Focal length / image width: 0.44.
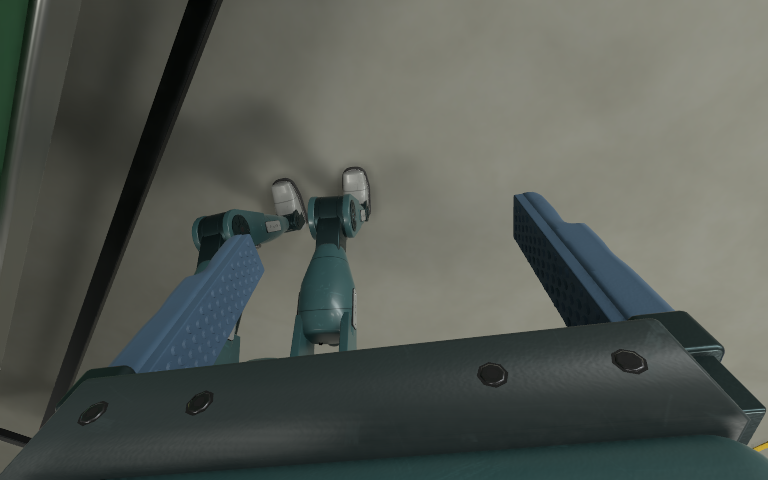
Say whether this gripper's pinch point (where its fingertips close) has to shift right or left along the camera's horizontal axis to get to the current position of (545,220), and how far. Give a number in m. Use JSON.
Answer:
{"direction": "right", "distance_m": 0.056}

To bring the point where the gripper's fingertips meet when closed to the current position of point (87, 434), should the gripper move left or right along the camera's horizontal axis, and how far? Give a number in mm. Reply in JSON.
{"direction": "left", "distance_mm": 49}

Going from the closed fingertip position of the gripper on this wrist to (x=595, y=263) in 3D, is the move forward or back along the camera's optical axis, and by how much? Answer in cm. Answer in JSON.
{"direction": "back", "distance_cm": 5.8}

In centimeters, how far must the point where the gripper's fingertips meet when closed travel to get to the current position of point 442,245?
127.3

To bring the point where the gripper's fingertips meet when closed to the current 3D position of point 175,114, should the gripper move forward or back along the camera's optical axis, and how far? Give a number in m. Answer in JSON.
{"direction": "forward", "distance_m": 0.693}

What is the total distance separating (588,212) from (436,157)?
0.614m

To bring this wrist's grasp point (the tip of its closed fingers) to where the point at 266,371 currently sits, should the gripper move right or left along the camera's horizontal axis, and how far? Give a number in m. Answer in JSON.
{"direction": "left", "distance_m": 0.020}

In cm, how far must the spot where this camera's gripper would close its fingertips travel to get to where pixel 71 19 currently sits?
47.5

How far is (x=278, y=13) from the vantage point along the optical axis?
102.8cm

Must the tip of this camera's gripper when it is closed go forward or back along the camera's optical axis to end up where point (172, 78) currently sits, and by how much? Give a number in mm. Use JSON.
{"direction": "forward", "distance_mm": 644}

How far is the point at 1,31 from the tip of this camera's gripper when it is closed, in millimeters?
456

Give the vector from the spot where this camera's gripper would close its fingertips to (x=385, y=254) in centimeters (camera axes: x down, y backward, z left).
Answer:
(6.1, -127.9, -0.7)

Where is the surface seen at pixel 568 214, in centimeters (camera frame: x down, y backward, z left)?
(-9.5, -132.5, -68.9)

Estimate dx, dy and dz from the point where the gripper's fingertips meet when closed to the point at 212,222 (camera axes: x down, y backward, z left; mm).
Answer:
(-38, -667, 395)

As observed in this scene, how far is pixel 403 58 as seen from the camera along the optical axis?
107.8cm

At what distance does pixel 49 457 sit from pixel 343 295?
0.625m

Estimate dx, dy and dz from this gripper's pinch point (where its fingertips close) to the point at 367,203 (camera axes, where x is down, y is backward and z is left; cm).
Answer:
(-12.6, -109.6, 5.7)

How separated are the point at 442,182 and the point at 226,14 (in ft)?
2.759

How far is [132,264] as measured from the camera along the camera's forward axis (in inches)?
58.48

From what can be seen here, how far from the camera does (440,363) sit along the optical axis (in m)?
0.061
